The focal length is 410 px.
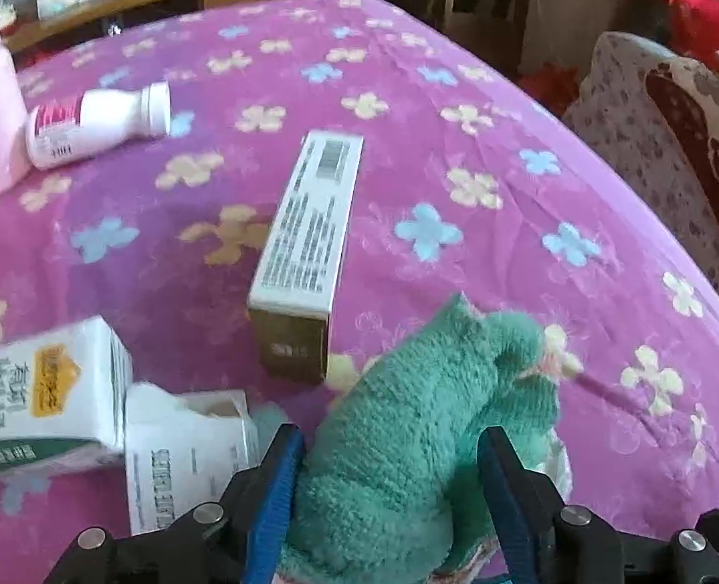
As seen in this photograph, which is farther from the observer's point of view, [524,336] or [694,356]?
[694,356]

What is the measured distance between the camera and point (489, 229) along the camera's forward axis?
231 millimetres

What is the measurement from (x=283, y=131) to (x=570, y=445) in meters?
0.261

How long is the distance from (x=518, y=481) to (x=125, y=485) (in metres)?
0.141

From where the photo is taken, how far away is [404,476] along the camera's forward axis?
93mm

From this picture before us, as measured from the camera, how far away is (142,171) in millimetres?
238

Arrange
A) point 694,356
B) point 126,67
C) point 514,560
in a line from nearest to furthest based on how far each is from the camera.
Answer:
1. point 514,560
2. point 694,356
3. point 126,67

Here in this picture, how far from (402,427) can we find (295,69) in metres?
0.351

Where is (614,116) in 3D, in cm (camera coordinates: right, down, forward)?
(56.1, -41.9, 74.4)

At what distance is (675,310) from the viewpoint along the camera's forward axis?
21.4cm

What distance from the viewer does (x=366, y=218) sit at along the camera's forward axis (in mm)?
225

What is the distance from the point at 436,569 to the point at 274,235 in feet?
0.390

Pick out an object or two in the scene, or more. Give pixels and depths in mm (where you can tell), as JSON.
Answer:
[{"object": "white plastic bottle", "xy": [94, 121], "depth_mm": 221}, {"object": "white milk carton", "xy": [15, 411]}, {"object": "torn white box", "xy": [182, 443], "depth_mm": 125}, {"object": "green fluffy cloth", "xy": [424, 438], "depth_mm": 99}, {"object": "long grey carton", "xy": [306, 236], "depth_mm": 144}]

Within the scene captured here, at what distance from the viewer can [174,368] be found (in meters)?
0.161

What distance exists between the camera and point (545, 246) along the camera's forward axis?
0.753 ft

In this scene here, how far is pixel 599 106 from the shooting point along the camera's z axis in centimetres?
77.6

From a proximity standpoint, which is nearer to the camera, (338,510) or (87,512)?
(338,510)

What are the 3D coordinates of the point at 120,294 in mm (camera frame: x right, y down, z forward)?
(-120, -2, 181)
